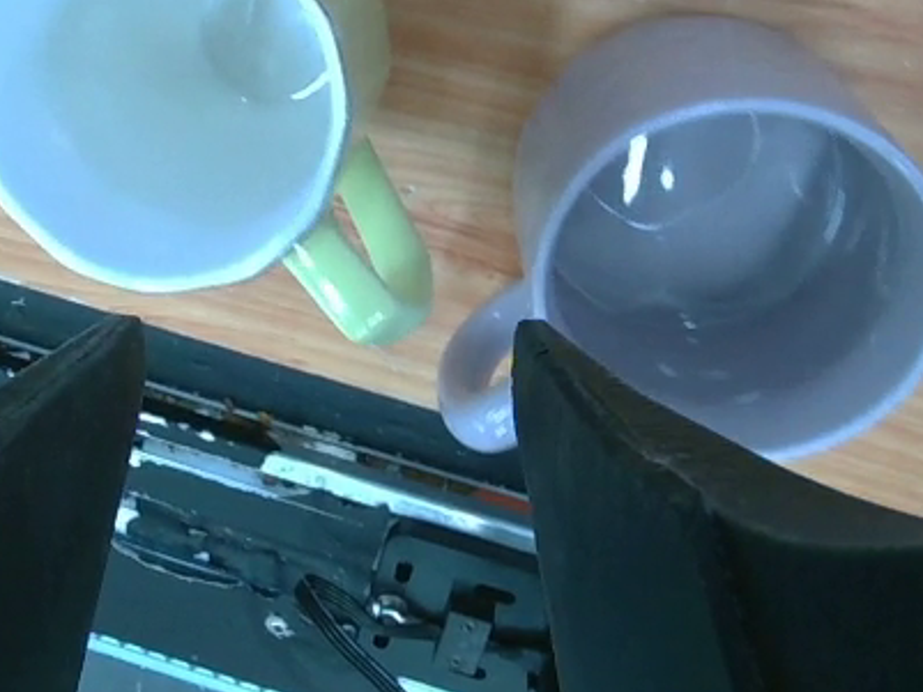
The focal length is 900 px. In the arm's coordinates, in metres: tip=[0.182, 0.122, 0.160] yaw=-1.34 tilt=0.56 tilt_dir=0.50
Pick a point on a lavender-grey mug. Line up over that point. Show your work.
Lavender-grey mug: at (730, 235)
Going straight down, the gripper lands at: (397, 186)
Gap right in the picture ≈ 0.097 m
Gap up in the picture ≈ -0.025 m
Picture right, in the arm's axes = (cos(yaw), sin(yaw)) = (cos(-1.34), sin(-1.34)) = (0.229, -0.973)
Picture up, in the arm's axes = (-sin(yaw), cos(yaw)) = (0.973, 0.229)
Move = gap right × picture right + gap up × picture up = 0.097 × (0.229, -0.973) + (-0.025) × (0.973, 0.229) = (-0.002, -0.100) m
New position = tip + move = (0.182, 0.122) + (-0.002, -0.100) = (0.180, 0.022) m
Length of the move = √((-0.002)² + (-0.100)²) = 0.100 m
Lined up already (within 0.02 m)? 0.100 ≥ 0.02, so no
